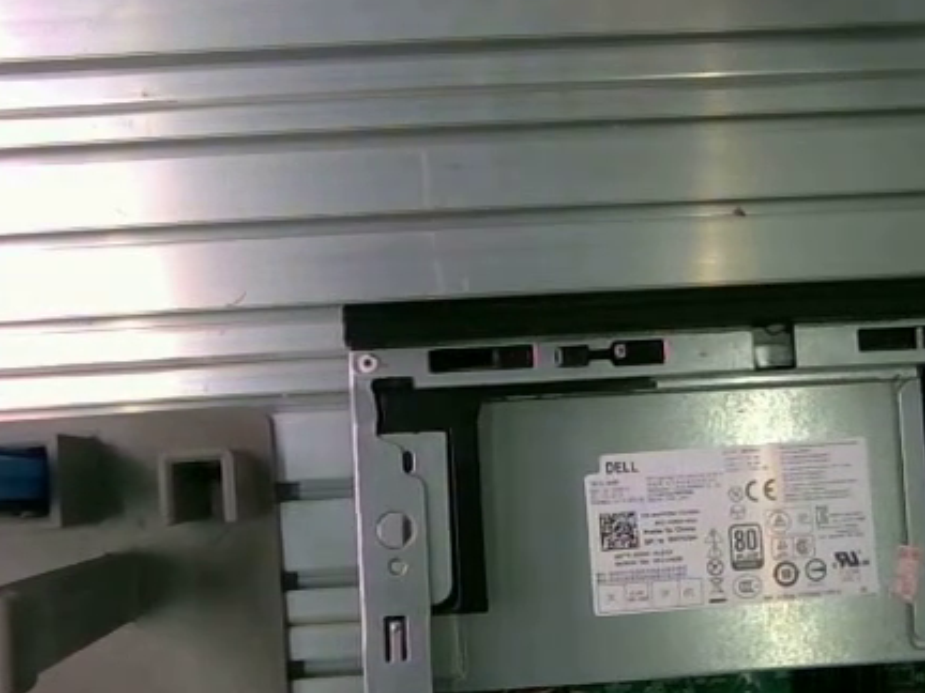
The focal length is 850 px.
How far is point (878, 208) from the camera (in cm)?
39.1
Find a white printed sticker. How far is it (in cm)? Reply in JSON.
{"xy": [733, 525], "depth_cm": 22.4}
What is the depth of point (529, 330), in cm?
21.5
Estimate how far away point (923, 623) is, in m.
0.225
